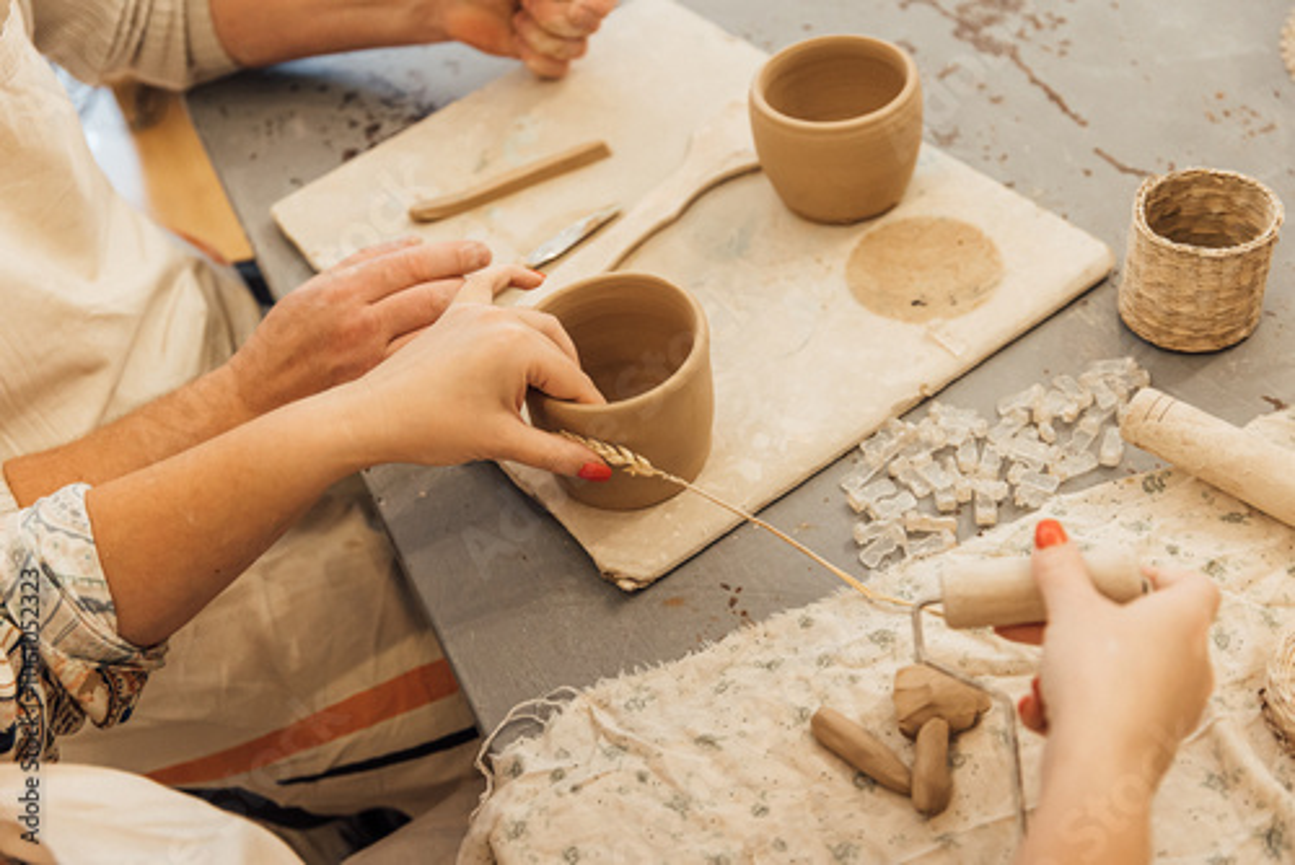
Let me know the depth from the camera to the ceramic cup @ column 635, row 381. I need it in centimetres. 86.1 centimetres.
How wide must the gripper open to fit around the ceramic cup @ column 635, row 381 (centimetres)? 8.3 centimetres.
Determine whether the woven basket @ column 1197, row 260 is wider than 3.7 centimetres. Yes.
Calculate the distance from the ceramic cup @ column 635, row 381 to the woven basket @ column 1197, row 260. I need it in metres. 0.264 metres.
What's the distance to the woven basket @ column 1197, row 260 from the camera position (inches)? 31.0 inches.
